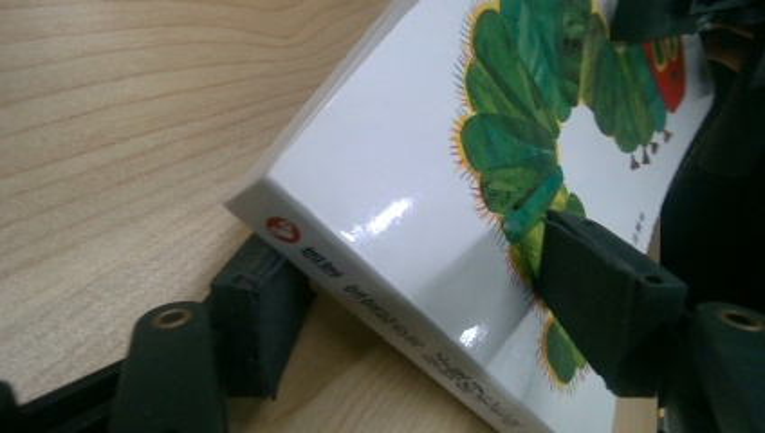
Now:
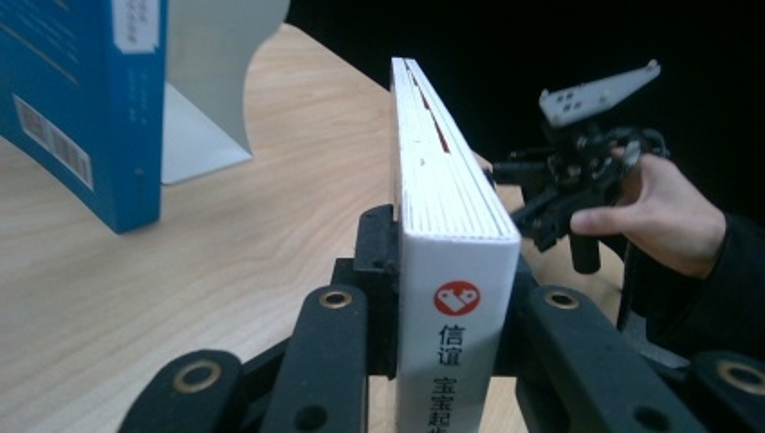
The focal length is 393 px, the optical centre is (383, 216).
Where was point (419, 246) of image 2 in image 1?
moved
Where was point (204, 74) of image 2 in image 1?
out of view
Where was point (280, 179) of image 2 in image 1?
out of view
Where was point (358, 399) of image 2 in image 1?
on the gripper
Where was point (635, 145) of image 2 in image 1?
moved
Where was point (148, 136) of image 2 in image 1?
out of view
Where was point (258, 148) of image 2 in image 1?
out of view
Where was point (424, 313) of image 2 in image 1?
moved
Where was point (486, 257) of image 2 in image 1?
moved
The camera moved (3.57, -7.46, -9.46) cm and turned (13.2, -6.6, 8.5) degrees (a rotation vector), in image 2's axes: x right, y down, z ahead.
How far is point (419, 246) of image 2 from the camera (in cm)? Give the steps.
Match in image 1: it moved, so can't triangulate
Depth ≈ 6.5 cm
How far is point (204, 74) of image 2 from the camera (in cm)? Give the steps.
Match in image 1: out of view, so can't triangulate
Depth ≈ 34.3 cm
